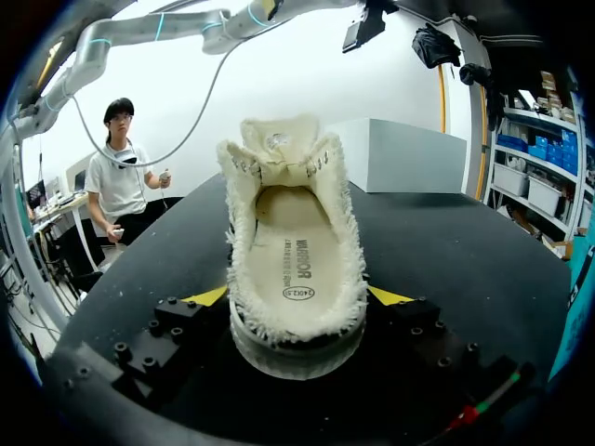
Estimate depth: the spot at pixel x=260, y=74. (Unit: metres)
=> The depth is 1.08 metres.
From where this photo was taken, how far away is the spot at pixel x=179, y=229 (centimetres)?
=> Somewhere near 23 centimetres.
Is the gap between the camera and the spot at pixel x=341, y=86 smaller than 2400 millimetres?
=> yes
